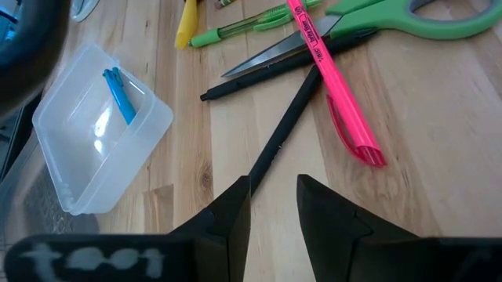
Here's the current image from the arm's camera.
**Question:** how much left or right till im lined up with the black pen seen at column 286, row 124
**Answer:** right by 1.3 cm

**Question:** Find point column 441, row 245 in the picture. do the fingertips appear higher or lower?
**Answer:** higher

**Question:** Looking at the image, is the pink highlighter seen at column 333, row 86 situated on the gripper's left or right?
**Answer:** right

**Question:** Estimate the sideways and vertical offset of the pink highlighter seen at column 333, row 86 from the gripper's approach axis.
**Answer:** right by 3.9 cm and up by 3.5 cm

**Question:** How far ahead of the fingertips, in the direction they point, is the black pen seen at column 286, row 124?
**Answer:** 7.1 cm

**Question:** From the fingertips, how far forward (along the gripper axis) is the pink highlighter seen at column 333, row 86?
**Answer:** 6.2 cm

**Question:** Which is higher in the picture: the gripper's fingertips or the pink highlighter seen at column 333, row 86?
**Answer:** the pink highlighter seen at column 333, row 86

